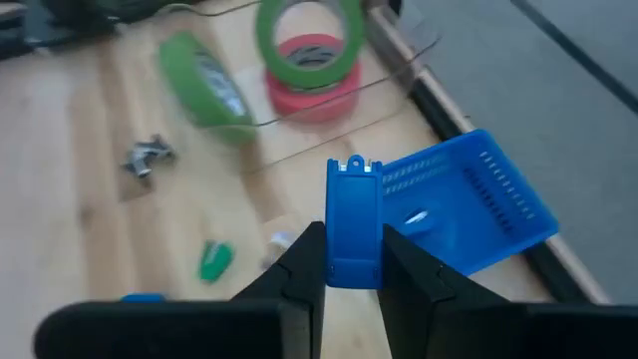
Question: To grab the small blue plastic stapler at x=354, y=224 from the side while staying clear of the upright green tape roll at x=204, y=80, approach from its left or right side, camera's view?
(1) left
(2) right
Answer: (2) right

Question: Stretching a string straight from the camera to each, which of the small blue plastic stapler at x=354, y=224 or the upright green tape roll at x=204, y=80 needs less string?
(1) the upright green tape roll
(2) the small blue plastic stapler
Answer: (2) the small blue plastic stapler

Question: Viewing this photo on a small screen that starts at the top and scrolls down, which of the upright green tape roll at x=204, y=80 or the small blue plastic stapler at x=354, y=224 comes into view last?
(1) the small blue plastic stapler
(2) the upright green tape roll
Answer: (1) the small blue plastic stapler

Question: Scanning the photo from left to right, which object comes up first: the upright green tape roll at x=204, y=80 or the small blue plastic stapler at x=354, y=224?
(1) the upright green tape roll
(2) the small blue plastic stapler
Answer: (1) the upright green tape roll

